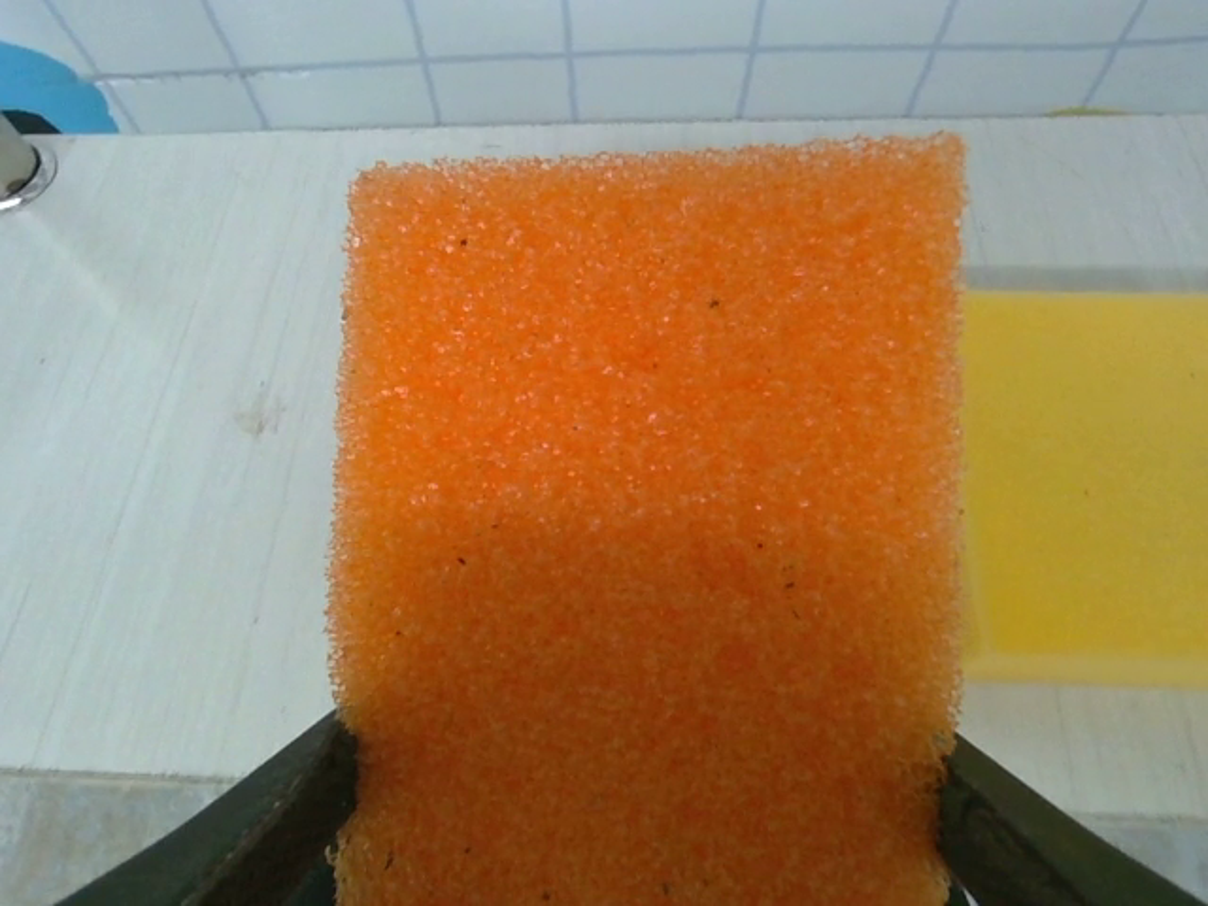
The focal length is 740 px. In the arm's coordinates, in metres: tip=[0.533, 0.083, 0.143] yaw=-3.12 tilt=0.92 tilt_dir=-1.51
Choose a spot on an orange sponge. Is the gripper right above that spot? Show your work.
Orange sponge: at (642, 510)
Going straight down, the gripper lands at: (627, 723)
Gap right in the picture ≈ 0.003 m
Gap up in the picture ≈ 0.017 m
Picture right, in the arm's axes = (cos(yaw), sin(yaw)) = (cos(-3.12), sin(-3.12)) = (-1.000, -0.022)
Picture up, in the arm's axes = (-sin(yaw), cos(yaw)) = (0.022, -1.000)
Move = gap right × picture right + gap up × picture up = 0.003 × (-1.000, -0.022) + 0.017 × (0.022, -1.000) = (-0.003, -0.017) m
Goal = tip + move = (0.533, 0.083) + (-0.003, -0.017) = (0.530, 0.066) m
Length of the move = √((-0.003)² + (-0.017)²) = 0.017 m
Lined up (within 0.02 m)? 0.017 < 0.02, so yes
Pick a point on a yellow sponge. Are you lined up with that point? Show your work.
Yellow sponge: at (1086, 472)
Going straight down, the gripper lands at: (627, 723)
Gap right in the picture ≈ 0.095 m
Gap up in the picture ≈ 0.055 m
Picture right, in the arm's axes = (cos(yaw), sin(yaw)) = (cos(-3.12), sin(-3.12)) = (-1.000, -0.022)
Picture up, in the arm's axes = (-sin(yaw), cos(yaw)) = (0.022, -1.000)
Move = gap right × picture right + gap up × picture up = 0.095 × (-1.000, -0.022) + 0.055 × (0.022, -1.000) = (-0.094, -0.057) m
Goal = tip + move = (0.533, 0.083) + (-0.094, -0.057) = (0.439, 0.026) m
Length of the move = √((-0.094)² + (-0.057)²) = 0.110 m
Lined up (within 0.02 m)? 0.110 ≥ 0.02, so no
